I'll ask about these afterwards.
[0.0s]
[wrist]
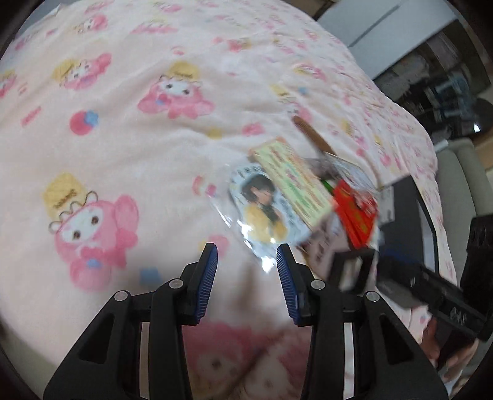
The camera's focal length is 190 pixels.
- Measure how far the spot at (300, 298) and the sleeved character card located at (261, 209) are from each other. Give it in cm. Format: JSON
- {"answer_cm": 11.5}
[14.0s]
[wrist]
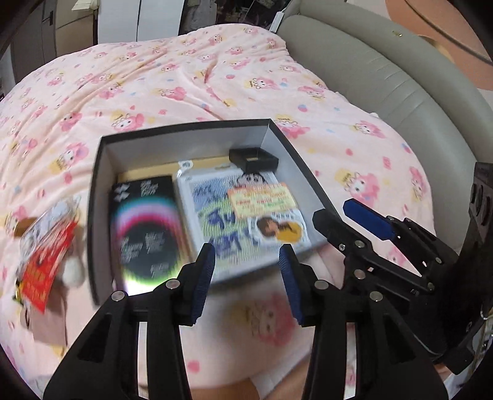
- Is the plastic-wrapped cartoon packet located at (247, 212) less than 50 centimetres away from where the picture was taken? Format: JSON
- {"answer": true}
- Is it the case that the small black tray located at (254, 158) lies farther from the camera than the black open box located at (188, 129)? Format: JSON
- {"answer": true}
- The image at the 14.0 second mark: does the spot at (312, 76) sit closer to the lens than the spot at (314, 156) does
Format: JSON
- {"answer": false}
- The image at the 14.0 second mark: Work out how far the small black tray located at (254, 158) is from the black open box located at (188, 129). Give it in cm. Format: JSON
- {"answer_cm": 12.3}
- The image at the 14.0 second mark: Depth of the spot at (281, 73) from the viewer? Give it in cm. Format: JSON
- {"answer_cm": 53.6}
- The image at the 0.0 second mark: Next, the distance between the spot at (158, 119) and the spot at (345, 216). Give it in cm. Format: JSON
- {"answer_cm": 23.7}
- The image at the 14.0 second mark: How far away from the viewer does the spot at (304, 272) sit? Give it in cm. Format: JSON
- {"answer_cm": 8.9}
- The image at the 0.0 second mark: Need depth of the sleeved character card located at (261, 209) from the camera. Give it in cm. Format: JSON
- {"answer_cm": 18.0}
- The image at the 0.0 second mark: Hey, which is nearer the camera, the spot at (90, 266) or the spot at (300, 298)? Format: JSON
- {"answer": "spot at (300, 298)"}
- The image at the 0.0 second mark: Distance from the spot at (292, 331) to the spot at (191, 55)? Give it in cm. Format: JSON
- {"answer_cm": 36.7}
